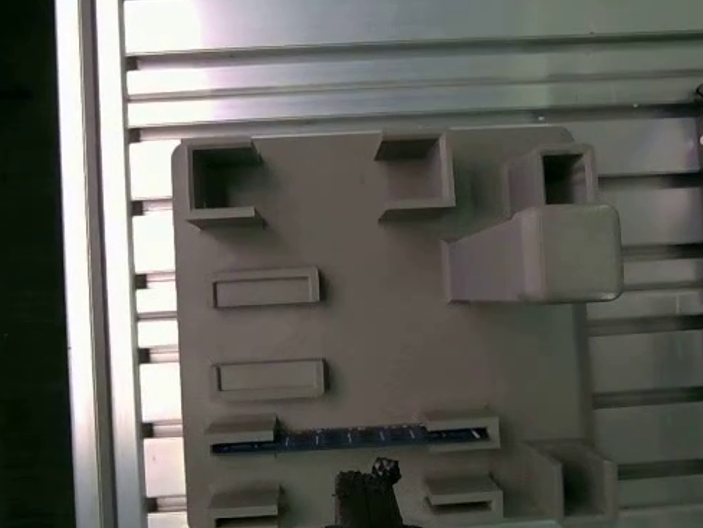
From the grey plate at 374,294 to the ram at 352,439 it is 75 millimeters.
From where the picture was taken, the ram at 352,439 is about 279 millimeters away.
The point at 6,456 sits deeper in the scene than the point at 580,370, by 746 millimeters.
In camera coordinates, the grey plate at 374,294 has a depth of 301 millimeters.
